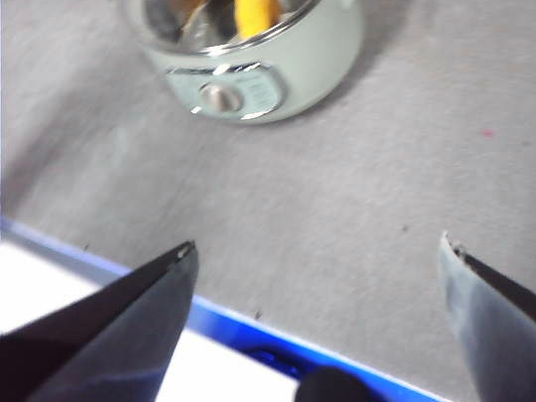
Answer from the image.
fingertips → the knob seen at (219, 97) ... 33.6cm
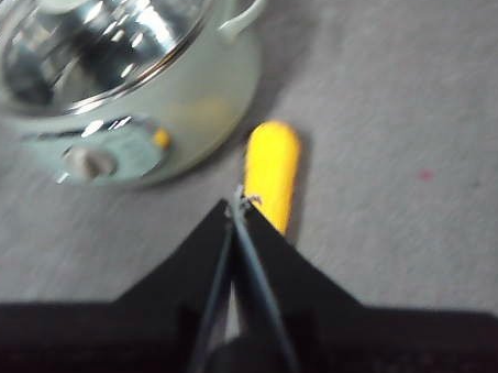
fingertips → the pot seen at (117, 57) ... 44.0cm
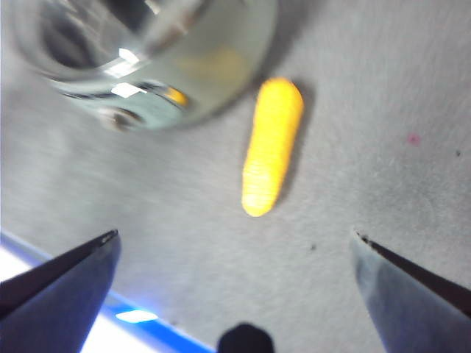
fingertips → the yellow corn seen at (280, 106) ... 20.1cm
